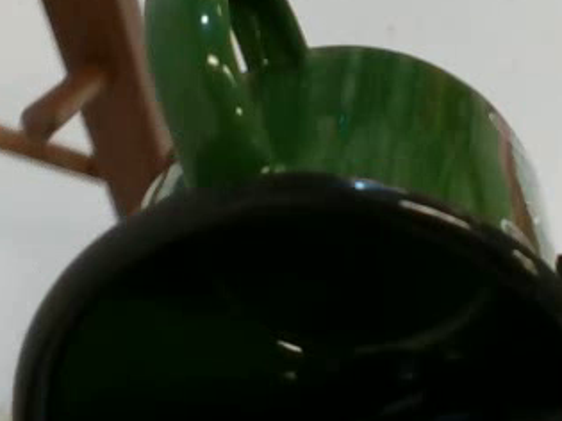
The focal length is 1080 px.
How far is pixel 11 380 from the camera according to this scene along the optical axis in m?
0.505

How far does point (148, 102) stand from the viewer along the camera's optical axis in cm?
34.2

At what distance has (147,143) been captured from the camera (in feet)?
1.162

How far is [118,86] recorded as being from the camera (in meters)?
0.333

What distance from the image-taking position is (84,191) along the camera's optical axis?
0.578 meters

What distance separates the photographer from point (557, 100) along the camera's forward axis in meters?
0.578

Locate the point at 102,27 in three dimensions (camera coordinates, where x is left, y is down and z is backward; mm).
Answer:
(52, -53, -315)

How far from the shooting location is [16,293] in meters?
0.537

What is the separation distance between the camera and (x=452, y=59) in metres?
0.610

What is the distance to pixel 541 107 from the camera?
22.64 inches
